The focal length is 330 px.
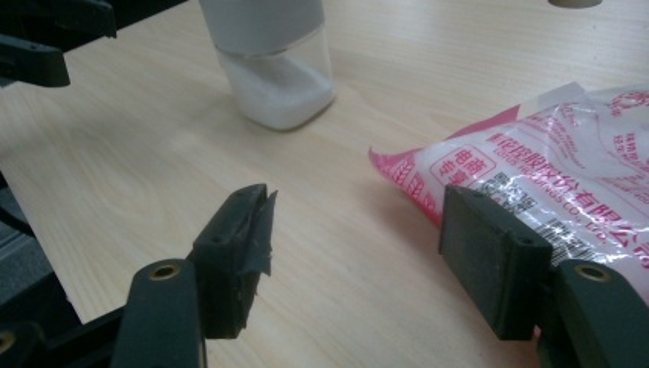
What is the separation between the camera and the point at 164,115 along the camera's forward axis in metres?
0.318

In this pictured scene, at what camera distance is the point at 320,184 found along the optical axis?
0.224 m

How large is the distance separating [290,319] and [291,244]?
0.143 ft

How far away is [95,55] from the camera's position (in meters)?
0.457

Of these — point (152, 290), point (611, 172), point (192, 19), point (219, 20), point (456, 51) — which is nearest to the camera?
point (152, 290)

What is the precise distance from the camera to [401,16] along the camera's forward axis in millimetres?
393

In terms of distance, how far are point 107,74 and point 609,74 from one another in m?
0.515

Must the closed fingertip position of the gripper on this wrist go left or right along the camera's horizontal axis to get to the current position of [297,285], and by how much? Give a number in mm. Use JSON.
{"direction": "left", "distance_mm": 23}

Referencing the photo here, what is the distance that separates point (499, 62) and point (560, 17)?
4.37 inches

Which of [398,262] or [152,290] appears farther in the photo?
[398,262]

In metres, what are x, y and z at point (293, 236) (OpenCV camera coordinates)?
(-0.018, 0.032, 0.198)

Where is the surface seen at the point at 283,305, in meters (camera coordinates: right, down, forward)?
(-0.020, 0.062, 0.169)

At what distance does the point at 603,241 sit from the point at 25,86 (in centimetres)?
58.2

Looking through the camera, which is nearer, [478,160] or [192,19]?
[478,160]

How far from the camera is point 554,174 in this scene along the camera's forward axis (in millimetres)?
136

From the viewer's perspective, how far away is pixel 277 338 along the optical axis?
15.9cm

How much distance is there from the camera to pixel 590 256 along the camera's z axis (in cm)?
11.4

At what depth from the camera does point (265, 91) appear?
24.6 cm

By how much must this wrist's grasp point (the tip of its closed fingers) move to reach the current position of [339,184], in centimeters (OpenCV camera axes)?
(0.1, -0.6, 10.9)

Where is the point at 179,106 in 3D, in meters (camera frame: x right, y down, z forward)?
(-0.141, -0.076, 0.326)

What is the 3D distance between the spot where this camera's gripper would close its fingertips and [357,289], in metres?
0.075

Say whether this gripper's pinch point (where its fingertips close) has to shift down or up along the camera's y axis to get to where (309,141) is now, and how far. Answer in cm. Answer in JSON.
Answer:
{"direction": "up", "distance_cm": 3.9}

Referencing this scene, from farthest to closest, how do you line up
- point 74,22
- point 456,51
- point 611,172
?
point 456,51 → point 74,22 → point 611,172

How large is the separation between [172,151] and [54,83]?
0.311ft

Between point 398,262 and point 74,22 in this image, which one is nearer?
point 398,262

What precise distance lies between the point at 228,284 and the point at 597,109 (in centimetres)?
20.3

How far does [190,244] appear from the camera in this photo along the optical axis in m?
0.205
